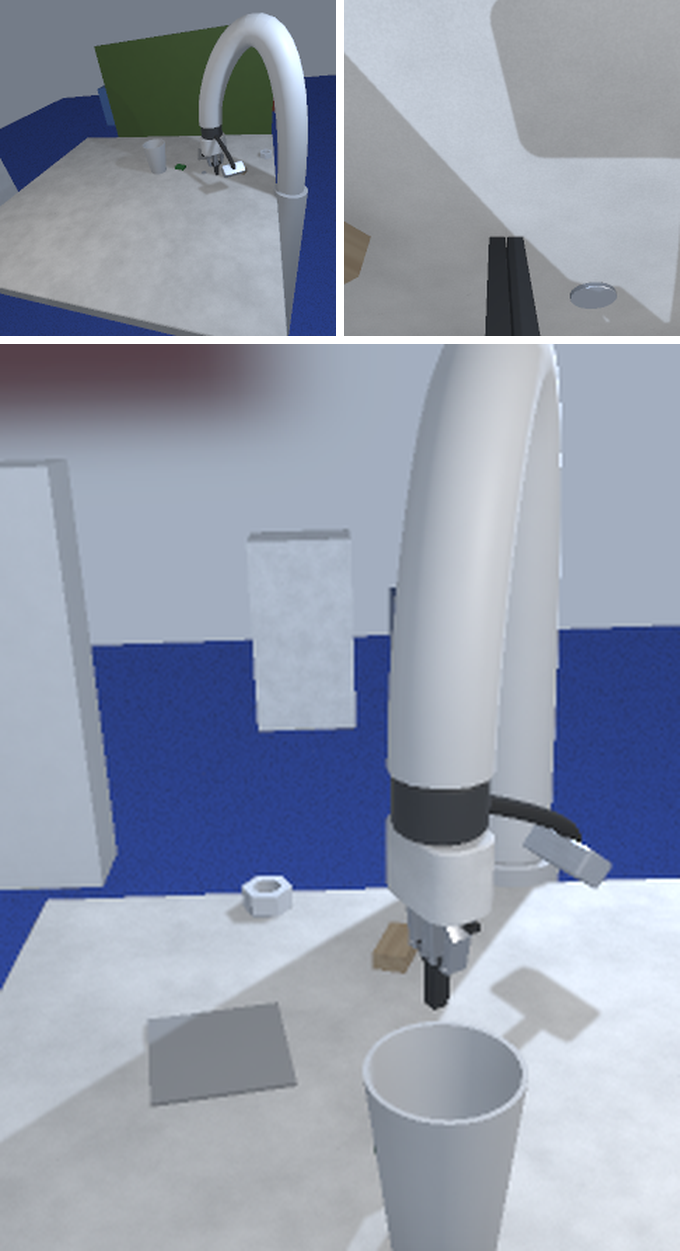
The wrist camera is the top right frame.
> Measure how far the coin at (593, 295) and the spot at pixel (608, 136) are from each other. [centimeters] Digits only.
8.3
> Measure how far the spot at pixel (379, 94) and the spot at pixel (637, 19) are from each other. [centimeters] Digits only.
6.2
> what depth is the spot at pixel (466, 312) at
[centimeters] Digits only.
17.3
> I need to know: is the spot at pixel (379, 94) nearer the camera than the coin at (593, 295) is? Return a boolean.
True
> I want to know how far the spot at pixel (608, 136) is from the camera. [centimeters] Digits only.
10.1
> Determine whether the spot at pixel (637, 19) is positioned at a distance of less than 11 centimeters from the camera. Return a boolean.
True
